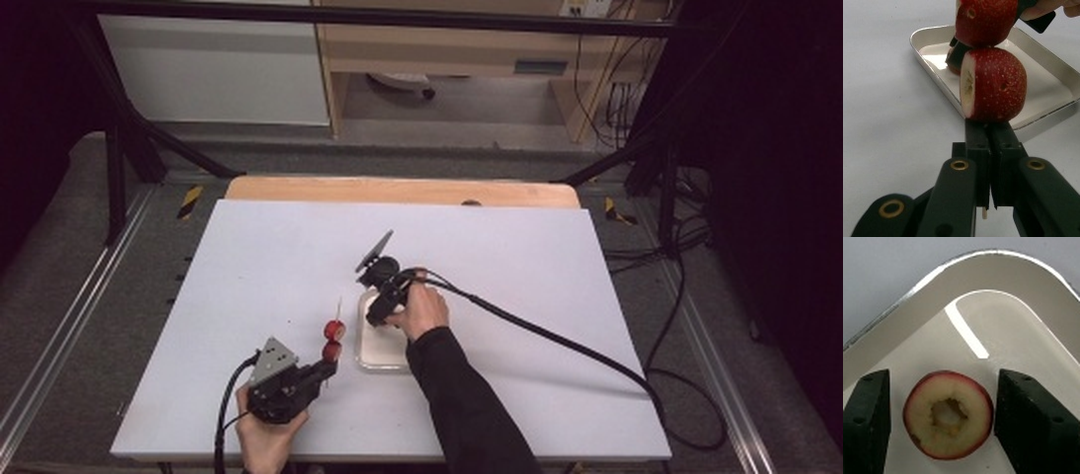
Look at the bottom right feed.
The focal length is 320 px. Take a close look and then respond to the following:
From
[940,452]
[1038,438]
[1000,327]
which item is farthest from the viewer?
[1000,327]

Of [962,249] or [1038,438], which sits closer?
[1038,438]

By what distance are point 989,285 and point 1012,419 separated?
5.2 centimetres

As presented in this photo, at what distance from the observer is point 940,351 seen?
11.8 centimetres

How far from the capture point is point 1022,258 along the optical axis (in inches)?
4.13

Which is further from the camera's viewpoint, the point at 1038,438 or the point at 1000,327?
the point at 1000,327

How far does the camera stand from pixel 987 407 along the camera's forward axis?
99 mm

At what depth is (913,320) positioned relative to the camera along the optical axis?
112 mm

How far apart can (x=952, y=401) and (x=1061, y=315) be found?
47 mm

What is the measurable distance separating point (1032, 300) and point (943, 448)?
6.0cm

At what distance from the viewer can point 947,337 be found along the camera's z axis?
0.119 metres

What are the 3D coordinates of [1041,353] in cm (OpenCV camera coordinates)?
(2.8, -0.1, 12.0)

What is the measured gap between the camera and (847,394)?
0.378 feet

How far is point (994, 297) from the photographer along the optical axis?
12.1 centimetres

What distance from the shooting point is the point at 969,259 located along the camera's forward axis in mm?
104

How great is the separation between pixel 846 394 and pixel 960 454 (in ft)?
0.161

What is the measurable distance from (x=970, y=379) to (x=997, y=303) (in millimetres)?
34

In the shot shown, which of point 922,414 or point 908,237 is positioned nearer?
point 922,414

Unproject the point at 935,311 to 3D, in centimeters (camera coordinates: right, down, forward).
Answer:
(-1.0, -1.6, 11.7)

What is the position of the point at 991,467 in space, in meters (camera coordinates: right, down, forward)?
(0.010, 0.040, 0.115)

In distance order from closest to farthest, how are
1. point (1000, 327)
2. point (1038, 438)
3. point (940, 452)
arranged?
point (1038, 438) < point (940, 452) < point (1000, 327)

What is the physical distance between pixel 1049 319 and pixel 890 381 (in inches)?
2.40

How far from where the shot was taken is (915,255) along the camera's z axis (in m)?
0.124
